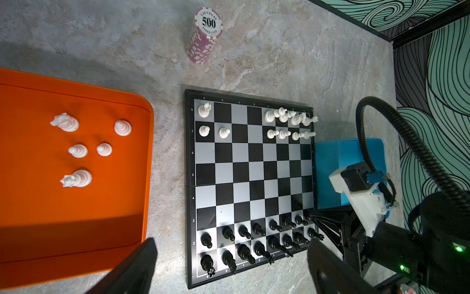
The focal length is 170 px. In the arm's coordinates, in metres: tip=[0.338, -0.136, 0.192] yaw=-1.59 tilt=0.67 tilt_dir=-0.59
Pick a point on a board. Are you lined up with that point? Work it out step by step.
Board: pixel (254, 165)
Spot straight below the gripper: (183, 195)
Gap right in the picture ≈ 0.121 m
Gap up in the picture ≈ 0.043 m
Picture right, in the arm's axes = (cos(yaw), sin(yaw)) = (cos(-1.59), sin(-1.59)) = (-0.019, -1.000)
Picture up, in the arm's axes = (-sin(yaw), cos(yaw)) = (1.000, -0.019)
Move = gap right × picture right + gap up × picture up = 0.121 × (-0.019, -1.000) + 0.043 × (1.000, -0.019) = (0.041, -0.122) m
Goal = tip + move = (0.338, -0.136) + (0.041, -0.122) = (0.379, -0.258) m
Length of the move = √(0.041² + (-0.122)²) = 0.129 m
Lined up (within 0.02 m)? 0.129 ≥ 0.02, so no
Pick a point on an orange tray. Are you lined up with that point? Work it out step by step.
Orange tray: pixel (38, 203)
Spot straight below the gripper: (183, 195)
Gap right in the picture ≈ -0.166 m
Gap up in the picture ≈ 0.002 m
Picture right, in the arm's axes = (cos(yaw), sin(yaw)) = (cos(-1.59), sin(-1.59)) = (-0.019, -1.000)
Picture up, in the arm's axes = (-sin(yaw), cos(yaw)) = (1.000, -0.019)
Move = gap right × picture right + gap up × picture up = -0.166 × (-0.019, -1.000) + 0.002 × (1.000, -0.019) = (0.005, 0.166) m
Goal = tip + move = (0.338, -0.136) + (0.005, 0.166) = (0.343, 0.030) m
Length of the move = √(0.005² + 0.166²) = 0.166 m
Lined up (within 0.02 m)? 0.166 ≥ 0.02, so no
